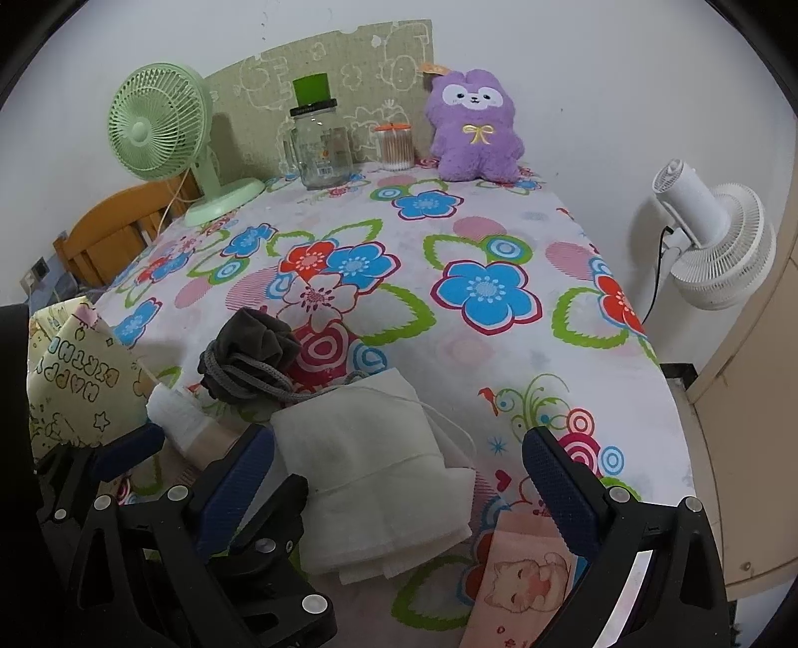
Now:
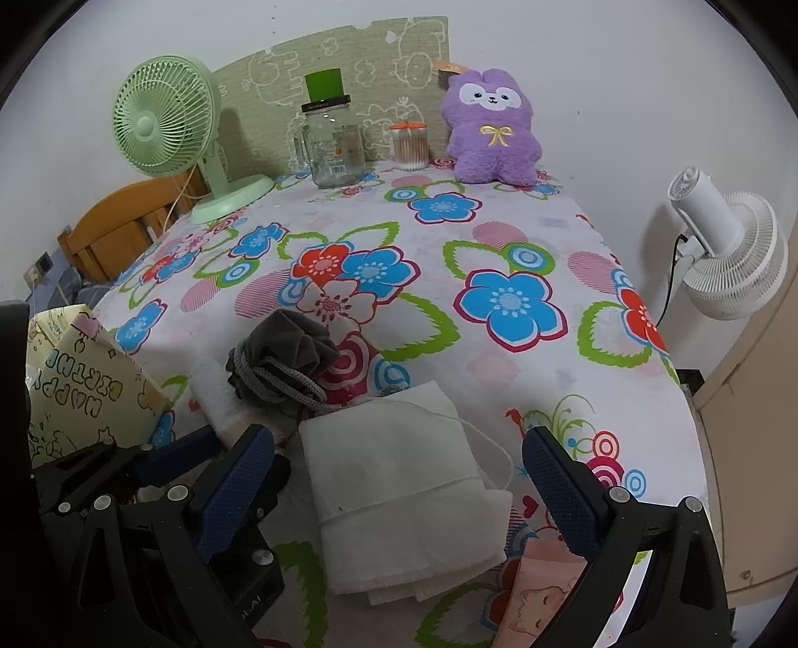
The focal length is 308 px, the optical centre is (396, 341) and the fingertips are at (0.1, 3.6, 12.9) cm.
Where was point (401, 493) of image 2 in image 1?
[364, 473]
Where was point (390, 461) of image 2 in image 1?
[354, 443]
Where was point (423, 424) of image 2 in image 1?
[384, 407]
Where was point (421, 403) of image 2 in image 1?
[382, 388]
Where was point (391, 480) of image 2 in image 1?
[356, 461]
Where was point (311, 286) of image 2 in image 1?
[297, 280]
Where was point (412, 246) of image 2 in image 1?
[394, 241]
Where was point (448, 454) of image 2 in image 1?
[409, 434]
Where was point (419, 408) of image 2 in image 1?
[379, 393]
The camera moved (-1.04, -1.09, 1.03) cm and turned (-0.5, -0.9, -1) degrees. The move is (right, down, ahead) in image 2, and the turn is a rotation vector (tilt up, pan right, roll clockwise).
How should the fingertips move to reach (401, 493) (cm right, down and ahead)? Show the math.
In image 1: (364, 473)
Lens distortion: too large to triangulate
Depth ~ 10.7 cm
Right of the camera ~ 0.2 cm
Down from the camera ~ 5.8 cm
From the fingertips = (right, down, depth) - fingertips = (0.2, 5.8, 10.7) - (0.1, 3.6, 12.9) = (0.1, 2.2, -2.2) cm
Between the fingers? maybe
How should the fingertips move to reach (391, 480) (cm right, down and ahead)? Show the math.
In image 1: (356, 461)
Lens distortion: too large to triangulate
Depth ~ 11.1 cm
Right of the camera ~ -0.2 cm
Down from the camera ~ 5.4 cm
From the fingertips = (right, down, depth) - fingertips = (-0.2, 5.4, 11.1) - (0.1, 3.6, 12.9) = (-0.3, 1.8, -1.8) cm
Between the fingers? maybe
